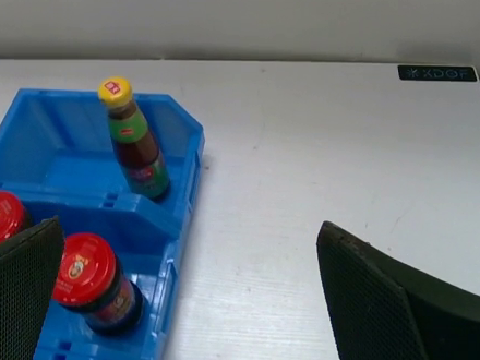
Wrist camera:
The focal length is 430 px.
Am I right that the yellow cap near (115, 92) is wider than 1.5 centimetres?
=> yes
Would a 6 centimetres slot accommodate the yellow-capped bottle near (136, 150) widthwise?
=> yes
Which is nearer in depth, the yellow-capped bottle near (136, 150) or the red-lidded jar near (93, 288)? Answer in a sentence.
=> Comparing the yellow-capped bottle near (136, 150) with the red-lidded jar near (93, 288), the nearer to the camera is the red-lidded jar.
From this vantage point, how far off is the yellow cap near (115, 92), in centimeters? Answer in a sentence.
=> The distance from the camera to the yellow cap near (115, 92) is 41.1 centimetres.
